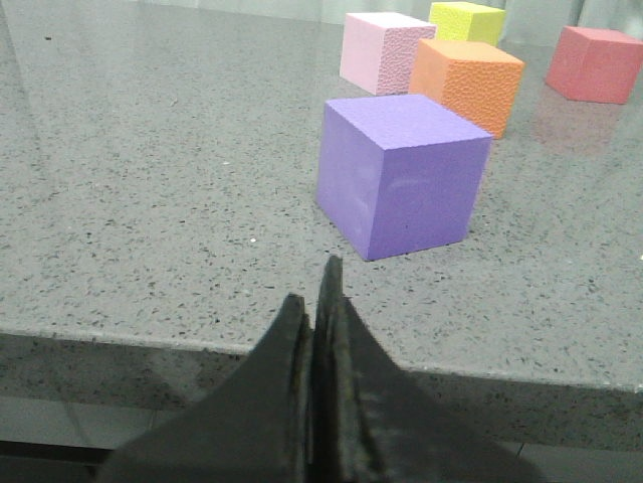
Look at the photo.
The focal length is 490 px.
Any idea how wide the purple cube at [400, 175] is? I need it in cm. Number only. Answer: 8.4
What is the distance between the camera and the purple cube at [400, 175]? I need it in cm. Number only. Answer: 21.6
